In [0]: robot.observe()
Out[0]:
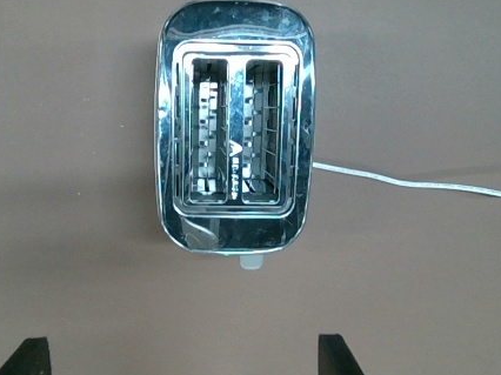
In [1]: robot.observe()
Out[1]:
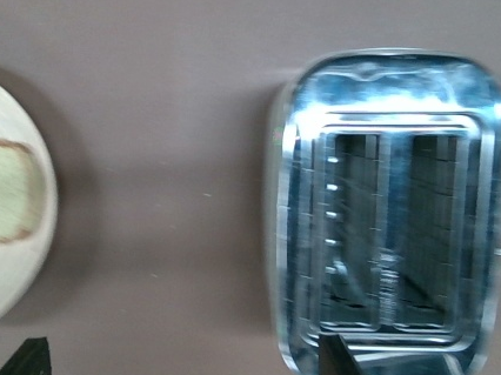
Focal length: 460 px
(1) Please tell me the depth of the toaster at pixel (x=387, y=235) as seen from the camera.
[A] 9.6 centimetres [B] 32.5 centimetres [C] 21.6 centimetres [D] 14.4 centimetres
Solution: [B]
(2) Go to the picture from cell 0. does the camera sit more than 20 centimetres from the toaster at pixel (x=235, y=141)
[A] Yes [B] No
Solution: [A]
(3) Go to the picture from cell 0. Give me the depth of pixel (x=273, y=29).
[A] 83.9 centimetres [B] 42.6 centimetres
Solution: [B]
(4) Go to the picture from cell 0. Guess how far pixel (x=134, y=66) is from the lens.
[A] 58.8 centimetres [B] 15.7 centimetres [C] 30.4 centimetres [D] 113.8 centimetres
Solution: [A]
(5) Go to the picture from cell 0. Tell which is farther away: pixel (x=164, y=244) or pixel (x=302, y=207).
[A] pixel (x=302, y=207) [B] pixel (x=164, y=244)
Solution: [B]
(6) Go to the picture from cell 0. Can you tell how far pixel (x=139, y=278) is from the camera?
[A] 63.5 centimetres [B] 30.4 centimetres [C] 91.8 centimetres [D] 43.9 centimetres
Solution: [A]
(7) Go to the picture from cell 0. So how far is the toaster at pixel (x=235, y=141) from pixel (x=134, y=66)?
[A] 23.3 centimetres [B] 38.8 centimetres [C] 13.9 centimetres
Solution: [A]
